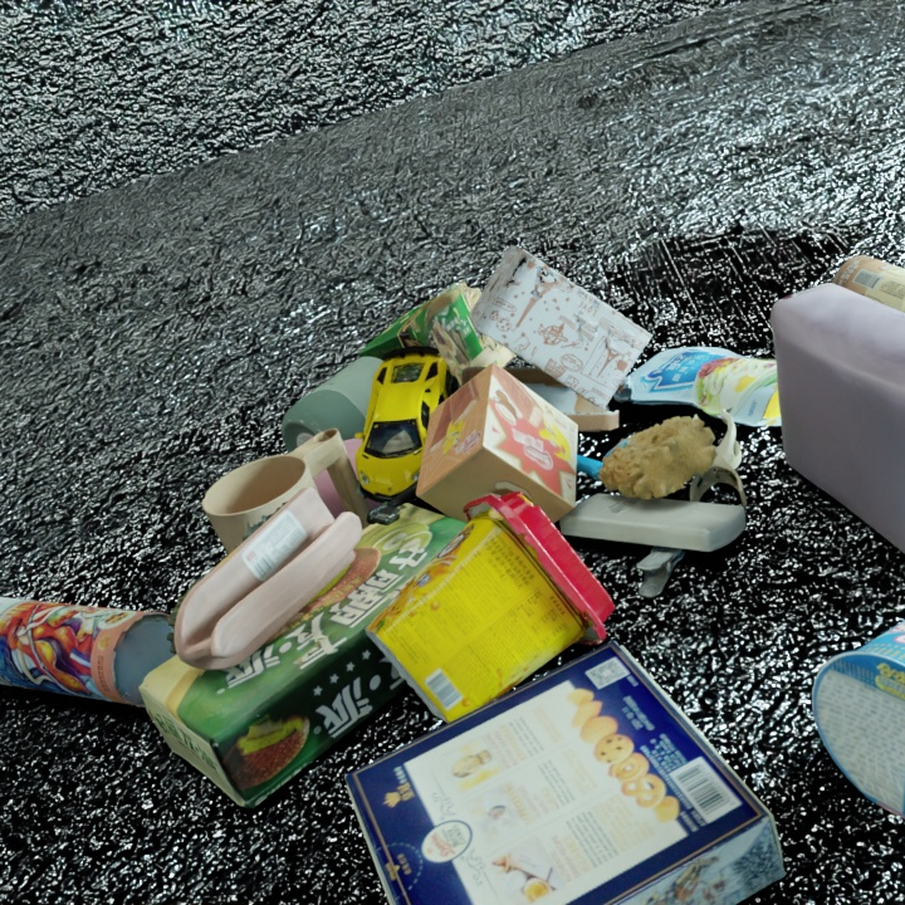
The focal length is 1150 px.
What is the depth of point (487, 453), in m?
0.840
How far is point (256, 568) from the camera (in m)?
0.728
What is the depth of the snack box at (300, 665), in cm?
79.8
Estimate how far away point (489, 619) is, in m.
0.672
